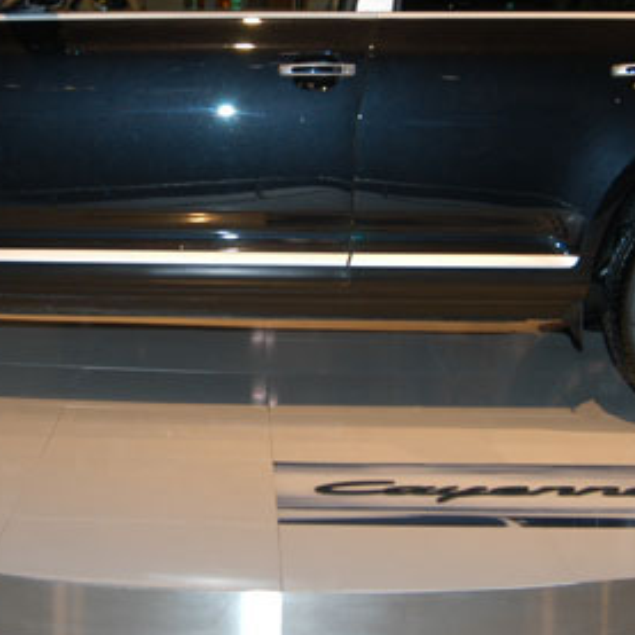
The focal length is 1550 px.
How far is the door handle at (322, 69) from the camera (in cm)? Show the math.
Edge pixels: (278, 69), (356, 69)
Real span ≈ 21.9 cm
Apparent span = 356 − 278 = 78 px
Distance = focal length × real span / apparent span = 1550 × 21.9 / 78 = 435.2 cm
